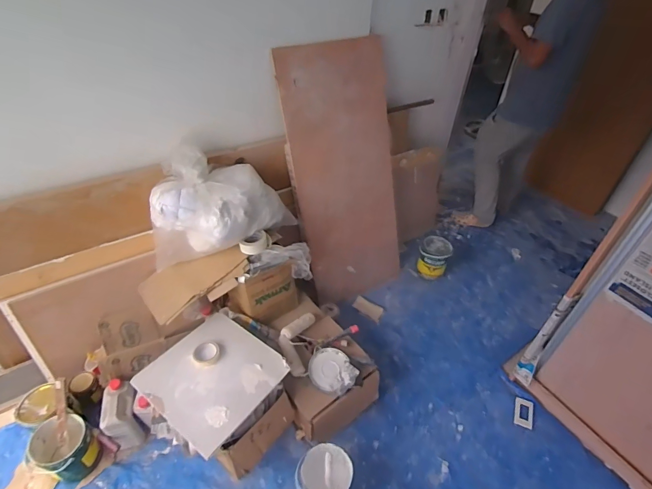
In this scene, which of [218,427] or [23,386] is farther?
[23,386]

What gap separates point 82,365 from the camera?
1.64 metres

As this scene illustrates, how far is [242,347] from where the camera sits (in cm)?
144.0

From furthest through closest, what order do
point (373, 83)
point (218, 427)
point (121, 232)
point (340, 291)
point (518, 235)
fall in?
point (518, 235)
point (340, 291)
point (373, 83)
point (121, 232)
point (218, 427)

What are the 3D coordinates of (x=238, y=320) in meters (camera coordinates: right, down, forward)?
(-0.368, 0.320, 1.610)

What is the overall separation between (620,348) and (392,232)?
1161 millimetres

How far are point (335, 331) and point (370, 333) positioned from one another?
34.7 cm

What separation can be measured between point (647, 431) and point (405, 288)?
1.16m

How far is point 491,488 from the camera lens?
1462 millimetres

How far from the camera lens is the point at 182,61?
1410mm

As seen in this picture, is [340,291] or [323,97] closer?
[323,97]

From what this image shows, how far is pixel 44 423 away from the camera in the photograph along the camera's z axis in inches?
53.55

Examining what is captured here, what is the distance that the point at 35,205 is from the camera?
138.4cm

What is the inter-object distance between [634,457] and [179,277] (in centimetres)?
195.4

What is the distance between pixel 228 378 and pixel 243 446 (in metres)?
0.23

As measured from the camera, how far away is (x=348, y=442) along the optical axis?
156.5 cm

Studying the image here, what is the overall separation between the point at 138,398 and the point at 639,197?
180.6 cm

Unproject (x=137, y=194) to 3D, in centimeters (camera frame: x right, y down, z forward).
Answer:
(-79.4, -21.0, 160.5)

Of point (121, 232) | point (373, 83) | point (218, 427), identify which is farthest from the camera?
point (373, 83)

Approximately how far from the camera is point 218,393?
1374 mm

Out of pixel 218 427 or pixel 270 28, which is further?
pixel 270 28

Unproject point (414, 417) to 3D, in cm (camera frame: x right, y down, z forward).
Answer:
(38.6, 75.5, 166.1)

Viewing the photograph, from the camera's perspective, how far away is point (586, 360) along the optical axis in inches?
58.84
